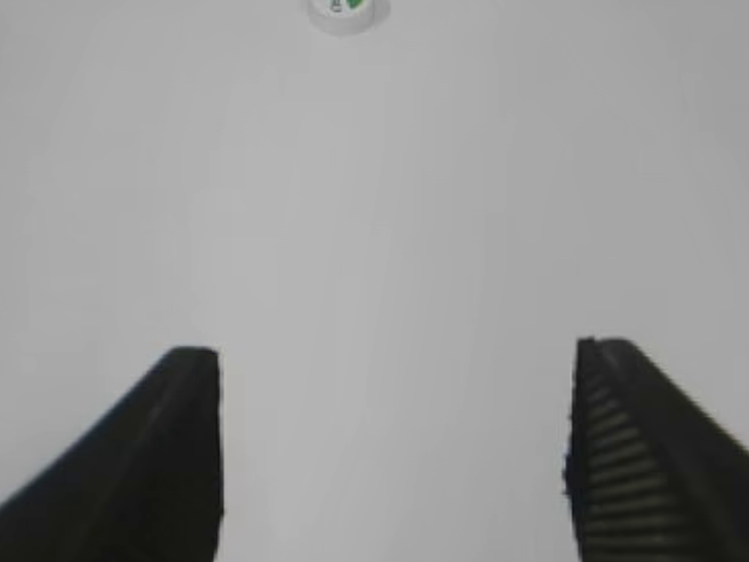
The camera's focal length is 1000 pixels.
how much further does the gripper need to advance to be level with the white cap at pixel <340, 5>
397mm

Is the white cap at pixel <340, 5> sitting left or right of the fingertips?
left

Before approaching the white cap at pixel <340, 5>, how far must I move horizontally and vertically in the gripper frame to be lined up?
left 23mm, then down 41mm

